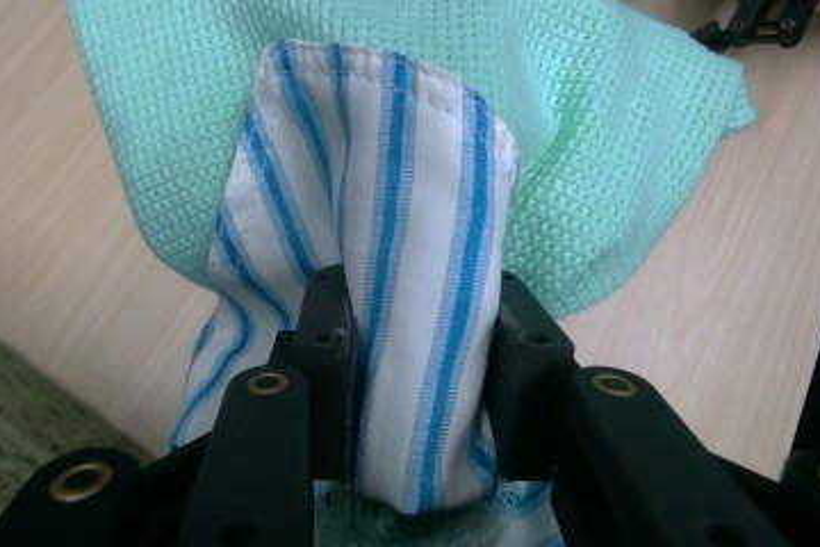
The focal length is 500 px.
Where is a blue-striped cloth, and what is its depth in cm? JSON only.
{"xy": [374, 172], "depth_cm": 8.1}
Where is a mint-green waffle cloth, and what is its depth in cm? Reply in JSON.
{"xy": [579, 60], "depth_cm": 9.8}
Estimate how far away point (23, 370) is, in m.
0.252
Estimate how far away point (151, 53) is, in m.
0.095
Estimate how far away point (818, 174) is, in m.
0.297
